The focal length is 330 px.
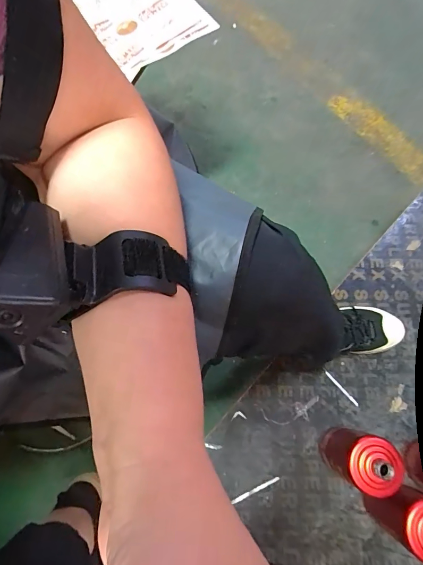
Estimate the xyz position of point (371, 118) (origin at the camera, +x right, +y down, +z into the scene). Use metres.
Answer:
(0.498, -0.508, 1.031)

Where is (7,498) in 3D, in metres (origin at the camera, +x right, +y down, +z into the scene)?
(-0.426, 0.452, 0.694)

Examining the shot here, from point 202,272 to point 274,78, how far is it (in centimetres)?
103.2

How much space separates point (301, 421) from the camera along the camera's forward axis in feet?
2.16

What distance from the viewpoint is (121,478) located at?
4.85 inches

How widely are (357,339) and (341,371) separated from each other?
0.11 meters

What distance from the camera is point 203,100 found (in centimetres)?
99.2

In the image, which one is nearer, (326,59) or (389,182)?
(389,182)

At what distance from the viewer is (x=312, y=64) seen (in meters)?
1.08

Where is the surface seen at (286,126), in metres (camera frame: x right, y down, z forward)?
(0.224, -0.468, 0.996)

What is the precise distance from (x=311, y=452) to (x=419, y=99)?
119.2 centimetres

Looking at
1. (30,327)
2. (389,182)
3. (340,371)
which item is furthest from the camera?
(389,182)

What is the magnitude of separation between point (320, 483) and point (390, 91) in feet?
3.97

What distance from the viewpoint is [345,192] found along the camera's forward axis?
3.128 feet

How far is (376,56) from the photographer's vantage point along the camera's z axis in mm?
1079

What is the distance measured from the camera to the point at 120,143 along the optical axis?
20.3 cm

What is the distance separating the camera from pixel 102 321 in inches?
6.30

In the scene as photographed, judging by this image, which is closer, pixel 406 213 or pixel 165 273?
pixel 165 273

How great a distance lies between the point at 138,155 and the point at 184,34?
47.7cm

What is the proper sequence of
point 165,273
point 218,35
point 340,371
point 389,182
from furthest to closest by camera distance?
1. point 218,35
2. point 389,182
3. point 340,371
4. point 165,273

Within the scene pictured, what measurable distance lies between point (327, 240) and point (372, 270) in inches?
7.47

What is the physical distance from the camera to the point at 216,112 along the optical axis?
3.264ft
